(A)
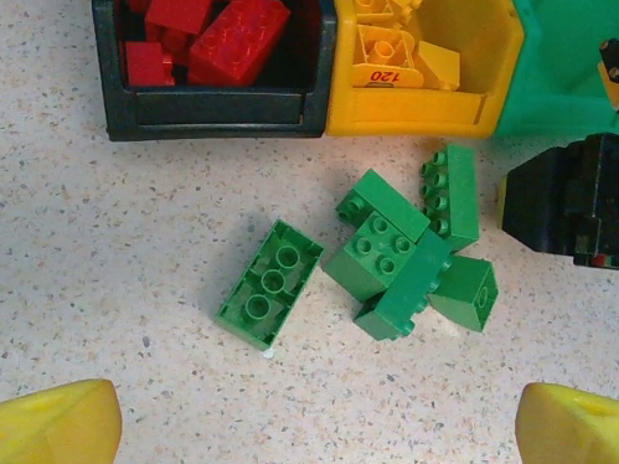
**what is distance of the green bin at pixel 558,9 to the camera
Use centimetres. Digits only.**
39.8

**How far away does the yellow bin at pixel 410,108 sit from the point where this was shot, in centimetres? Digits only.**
29.7

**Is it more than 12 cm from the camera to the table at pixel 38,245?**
Yep.

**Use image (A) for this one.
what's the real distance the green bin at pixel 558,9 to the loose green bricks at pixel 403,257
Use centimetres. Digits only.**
28.8

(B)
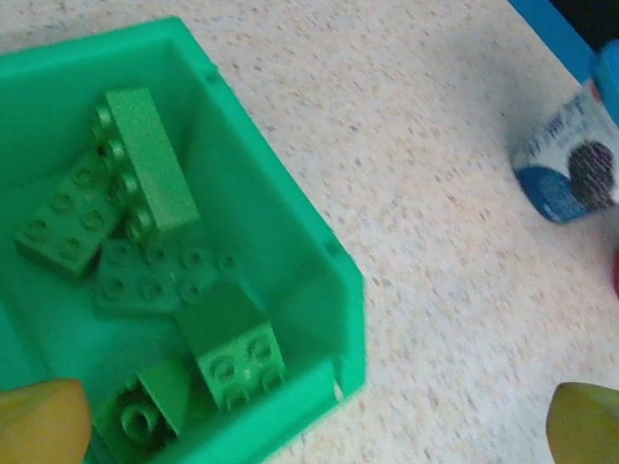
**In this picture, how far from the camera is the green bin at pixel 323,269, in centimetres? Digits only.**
19.0

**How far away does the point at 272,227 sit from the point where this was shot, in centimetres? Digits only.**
20.8

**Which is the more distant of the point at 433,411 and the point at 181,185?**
point at 433,411

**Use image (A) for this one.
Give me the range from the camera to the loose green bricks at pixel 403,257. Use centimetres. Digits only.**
26.2

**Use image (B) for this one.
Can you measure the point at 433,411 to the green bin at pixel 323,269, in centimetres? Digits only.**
12.4

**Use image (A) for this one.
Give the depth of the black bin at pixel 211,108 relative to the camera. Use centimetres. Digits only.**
26.1

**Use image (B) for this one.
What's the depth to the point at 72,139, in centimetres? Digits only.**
22.3

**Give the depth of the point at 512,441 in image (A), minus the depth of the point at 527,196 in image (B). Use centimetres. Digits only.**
-6.6

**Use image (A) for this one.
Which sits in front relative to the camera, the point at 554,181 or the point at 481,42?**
point at 554,181

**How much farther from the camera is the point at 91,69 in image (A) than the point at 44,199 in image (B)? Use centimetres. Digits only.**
6.0

